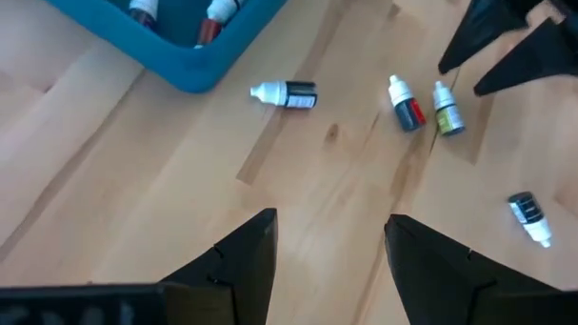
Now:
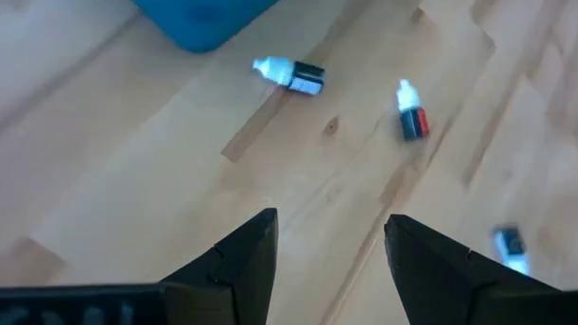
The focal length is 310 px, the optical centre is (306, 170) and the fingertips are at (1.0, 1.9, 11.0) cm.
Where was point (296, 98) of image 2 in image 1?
[295, 114]
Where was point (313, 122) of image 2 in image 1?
[315, 133]
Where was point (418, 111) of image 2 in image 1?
[411, 102]
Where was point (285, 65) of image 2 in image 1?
[278, 87]
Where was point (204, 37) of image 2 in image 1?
[201, 80]
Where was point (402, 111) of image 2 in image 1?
[396, 105]
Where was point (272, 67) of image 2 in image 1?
[267, 91]
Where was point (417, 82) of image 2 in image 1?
[404, 75]
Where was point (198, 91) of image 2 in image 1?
[206, 127]
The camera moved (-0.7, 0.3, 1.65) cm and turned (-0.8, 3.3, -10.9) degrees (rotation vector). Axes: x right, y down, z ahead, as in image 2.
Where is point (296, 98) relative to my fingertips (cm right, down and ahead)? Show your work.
In image 1: (295, 114)
Lens distortion: small
With the camera's turn undone = (295, 114) rotated by (0.8, -3.3, 10.9) degrees = (288, 107)
Parallax in y = 107 - 98 = 9 px, too small to triangulate
Estimated depth ~ 22.0 cm
Right of the camera = (x - centre x) * depth / focal length = (296 - 306) * 22.0 / 310 = -0.7 cm
Down from the camera = (y - centre y) * depth / focal length = (98 - 170) * 22.0 / 310 = -5.1 cm
Offset = (right, down, depth) - fingertips = (-0.7, -5.1, 22.0) - (1.0, 1.9, 11.0) = (-1.7, -7.0, 11.0) cm
If I closed now, would that point be between the fingertips? no
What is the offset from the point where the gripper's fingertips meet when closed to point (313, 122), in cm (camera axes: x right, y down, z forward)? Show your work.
In image 1: (315, 133)
Lens distortion: small
With the camera's turn undone = (315, 133) rotated by (0.8, -3.3, 10.9) degrees = (305, 129)
Parallax in x = 305 - 313 = -8 px, too small to triangulate
Estimated depth ~ 22.2 cm
Right of the camera = (x - centre x) * depth / focal length = (313 - 306) * 22.2 / 310 = 0.5 cm
Down from the camera = (y - centre y) * depth / focal length = (122 - 170) * 22.2 / 310 = -3.4 cm
Offset = (right, down, depth) - fingertips = (0.5, -3.4, 22.2) - (1.0, 1.9, 11.0) = (-0.5, -5.3, 11.2) cm
If I closed now, would that point be between the fingertips? no
